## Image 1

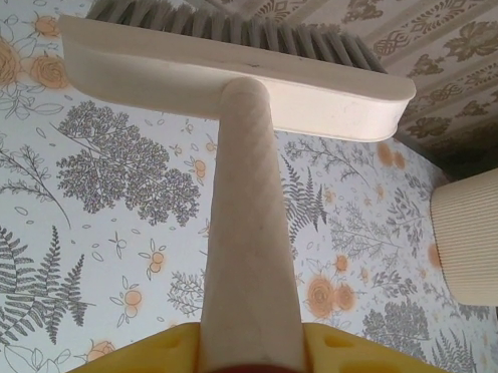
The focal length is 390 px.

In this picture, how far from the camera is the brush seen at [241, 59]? ~6.2 in
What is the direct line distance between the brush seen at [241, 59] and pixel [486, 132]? ~25.6 in
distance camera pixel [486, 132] ~26.1 in
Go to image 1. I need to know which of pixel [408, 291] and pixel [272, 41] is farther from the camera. pixel [408, 291]
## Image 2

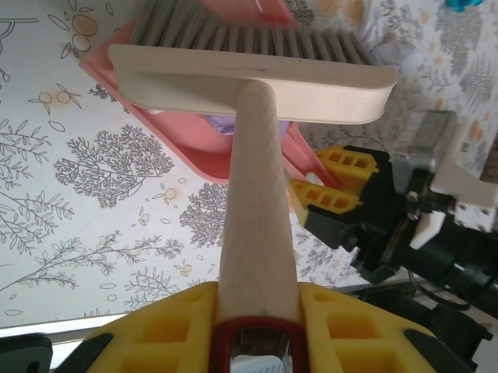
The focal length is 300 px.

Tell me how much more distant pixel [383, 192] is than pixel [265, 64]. ~2.9 in
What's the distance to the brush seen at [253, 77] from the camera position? ~5.9 in
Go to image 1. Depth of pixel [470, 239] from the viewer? ~22.8 in
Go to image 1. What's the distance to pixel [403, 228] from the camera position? ~22.4 in
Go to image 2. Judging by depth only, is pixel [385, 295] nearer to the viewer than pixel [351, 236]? no
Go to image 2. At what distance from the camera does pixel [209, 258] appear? ~10.9 in
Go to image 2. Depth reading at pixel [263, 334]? ~2.9 in
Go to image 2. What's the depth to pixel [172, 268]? ~10.1 in
